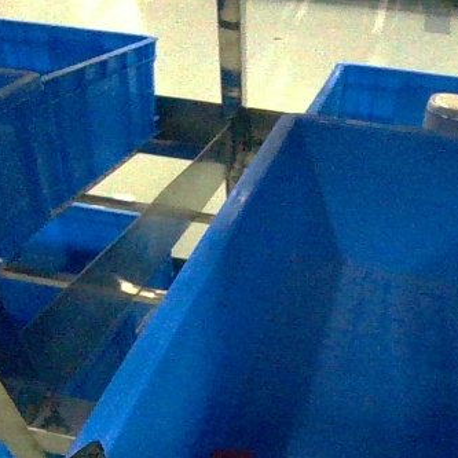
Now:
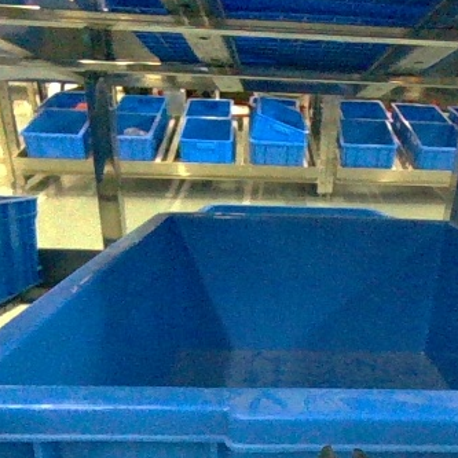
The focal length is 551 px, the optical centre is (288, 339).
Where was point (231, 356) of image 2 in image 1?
[342, 274]
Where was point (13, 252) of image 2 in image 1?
[131, 105]
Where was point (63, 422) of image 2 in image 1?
out of view
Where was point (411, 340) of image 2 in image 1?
out of view
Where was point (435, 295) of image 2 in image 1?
out of view
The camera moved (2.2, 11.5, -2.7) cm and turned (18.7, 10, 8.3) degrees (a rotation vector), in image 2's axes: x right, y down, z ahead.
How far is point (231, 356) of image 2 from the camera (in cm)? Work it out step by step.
Match in image 1: (342, 274)
Lens distortion: small
With the camera's turn undone = (342, 274) rotated by (-18.7, -10, -8.3) degrees = (248, 455)
Parallax in y = 455 - 356 = 99 px
Pixels from centre = 455 - 339 = 116 px
Depth = (focal length × move down - pixels from centre × move ahead) / parallax = (551 × 11.5 - 116 × (-2.7)) / 99 = (6336.5 - (-313.2)) / 99 = 6649.7 / 99 = 67.2 cm
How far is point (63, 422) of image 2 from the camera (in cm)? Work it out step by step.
Match in image 1: out of view, so can't triangulate
Depth ≈ 19.6 cm
